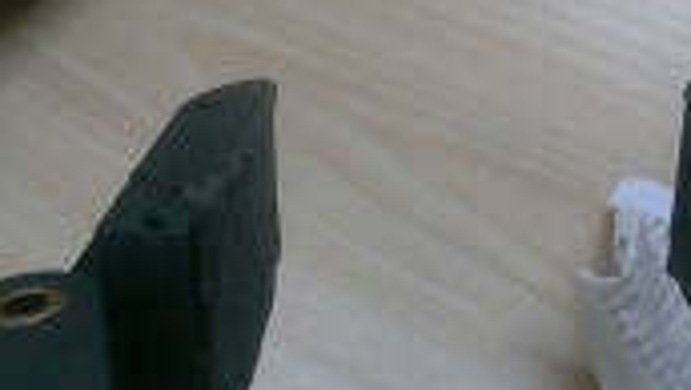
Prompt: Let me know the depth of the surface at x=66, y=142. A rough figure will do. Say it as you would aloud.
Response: Nineteen centimetres.

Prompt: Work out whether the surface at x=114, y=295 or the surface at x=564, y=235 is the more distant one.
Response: The surface at x=564, y=235.

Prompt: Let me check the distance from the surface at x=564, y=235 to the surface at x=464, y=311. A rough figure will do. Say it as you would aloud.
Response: Three centimetres.

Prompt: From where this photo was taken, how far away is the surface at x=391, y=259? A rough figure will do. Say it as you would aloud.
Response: Seventeen centimetres.

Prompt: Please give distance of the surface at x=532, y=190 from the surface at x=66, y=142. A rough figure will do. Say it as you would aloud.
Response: Ten centimetres.

